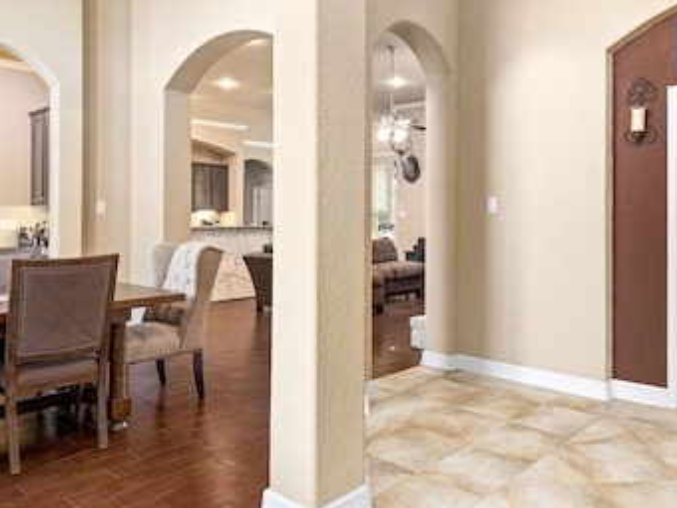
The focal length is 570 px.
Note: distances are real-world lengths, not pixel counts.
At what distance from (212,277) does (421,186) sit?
7486 mm

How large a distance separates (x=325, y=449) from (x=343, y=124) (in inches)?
50.2

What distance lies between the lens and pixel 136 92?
586cm

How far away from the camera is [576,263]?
397cm

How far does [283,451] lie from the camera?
2409 millimetres

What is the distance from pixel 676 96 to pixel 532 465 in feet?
8.20

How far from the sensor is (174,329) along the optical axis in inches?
157

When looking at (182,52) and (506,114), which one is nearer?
(506,114)

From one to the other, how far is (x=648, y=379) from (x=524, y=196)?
155 centimetres

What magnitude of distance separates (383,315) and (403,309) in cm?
53

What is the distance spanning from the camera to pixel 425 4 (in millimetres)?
4274

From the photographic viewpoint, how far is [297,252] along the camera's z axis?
227 centimetres

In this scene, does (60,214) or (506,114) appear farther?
(60,214)

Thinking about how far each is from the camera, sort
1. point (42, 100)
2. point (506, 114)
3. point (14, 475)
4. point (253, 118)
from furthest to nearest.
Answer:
point (253, 118), point (42, 100), point (506, 114), point (14, 475)

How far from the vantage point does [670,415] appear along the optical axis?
350 centimetres

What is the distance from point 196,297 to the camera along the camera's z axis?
3.92 metres

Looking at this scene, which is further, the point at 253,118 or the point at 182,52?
the point at 253,118

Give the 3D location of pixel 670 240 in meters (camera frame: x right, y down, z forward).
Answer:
(2.20, -0.09, 3.55)

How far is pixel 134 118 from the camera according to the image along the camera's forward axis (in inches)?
231

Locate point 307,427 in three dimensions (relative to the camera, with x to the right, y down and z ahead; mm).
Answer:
(-103, 659, 2289)

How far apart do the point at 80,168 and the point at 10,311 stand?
2.90m

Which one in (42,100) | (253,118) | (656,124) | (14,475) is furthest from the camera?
(253,118)

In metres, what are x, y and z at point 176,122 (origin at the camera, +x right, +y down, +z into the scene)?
(-1.51, -1.27, 5.64)
